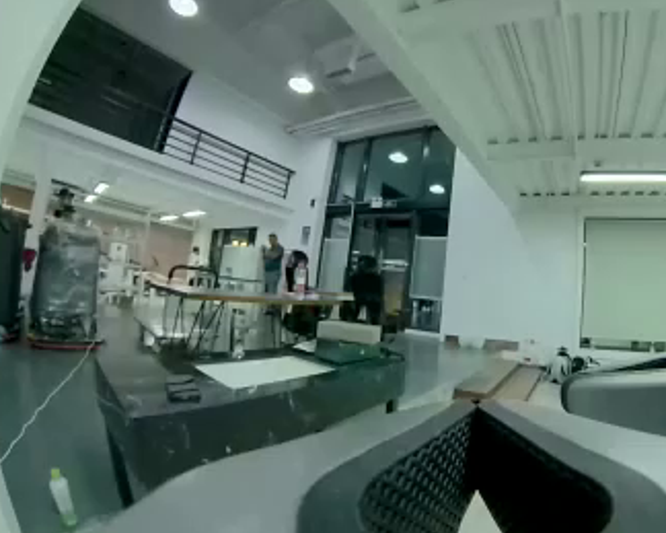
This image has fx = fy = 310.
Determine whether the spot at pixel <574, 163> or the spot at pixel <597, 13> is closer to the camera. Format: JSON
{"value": "spot at pixel <597, 13>"}

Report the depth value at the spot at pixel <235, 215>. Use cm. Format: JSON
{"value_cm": 756}

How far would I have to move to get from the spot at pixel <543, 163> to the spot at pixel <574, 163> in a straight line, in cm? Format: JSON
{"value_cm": 42}

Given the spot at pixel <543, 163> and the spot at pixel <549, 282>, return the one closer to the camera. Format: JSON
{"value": "spot at pixel <543, 163>"}

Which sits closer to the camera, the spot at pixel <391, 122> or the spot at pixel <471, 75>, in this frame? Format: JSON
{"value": "spot at pixel <471, 75>"}

